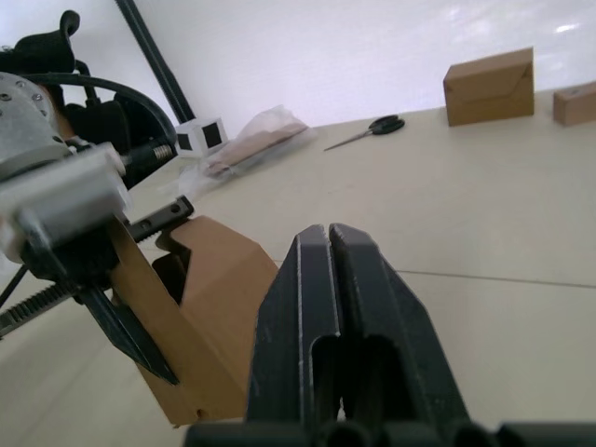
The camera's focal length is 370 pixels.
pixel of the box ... x=220, y=308
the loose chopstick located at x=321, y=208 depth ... Not found.
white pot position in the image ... No white pot visible.
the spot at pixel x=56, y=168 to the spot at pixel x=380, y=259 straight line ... 13.3 cm.
